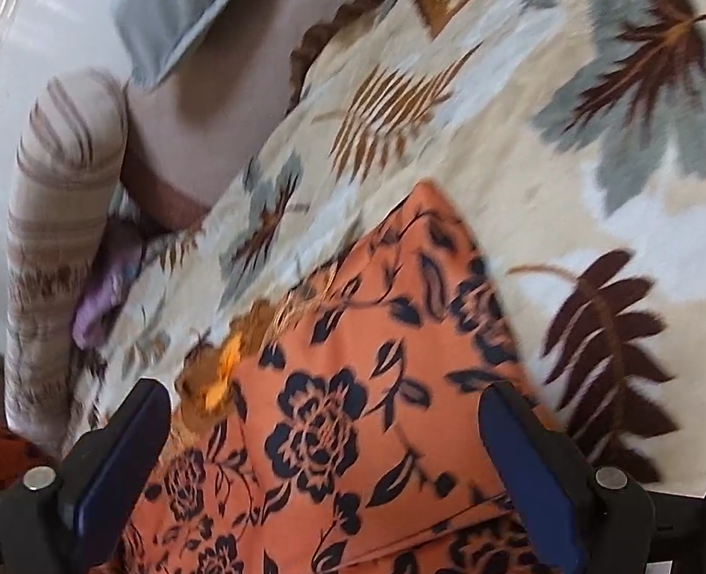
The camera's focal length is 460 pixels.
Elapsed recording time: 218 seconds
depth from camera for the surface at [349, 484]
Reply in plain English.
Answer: The distance from the camera to the surface at [349, 484] is 217 millimetres.
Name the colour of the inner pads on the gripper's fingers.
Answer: Dark blue
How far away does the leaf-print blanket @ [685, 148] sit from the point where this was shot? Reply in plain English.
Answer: From the lens, the leaf-print blanket @ [685, 148] is about 158 millimetres away.
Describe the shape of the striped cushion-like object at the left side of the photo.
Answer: Long and rounded, like a cylinder
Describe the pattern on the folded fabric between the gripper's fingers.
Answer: It has dark flowers, leaves and vines printed on it.
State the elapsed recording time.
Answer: The elapsed recording time is 218 seconds.
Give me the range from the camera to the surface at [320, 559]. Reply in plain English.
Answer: The picture puts the surface at [320, 559] at a depth of 209 millimetres.
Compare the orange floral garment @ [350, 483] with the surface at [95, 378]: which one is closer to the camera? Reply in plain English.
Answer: Checking the orange floral garment @ [350, 483] against the surface at [95, 378], the one with less depth is the orange floral garment @ [350, 483].
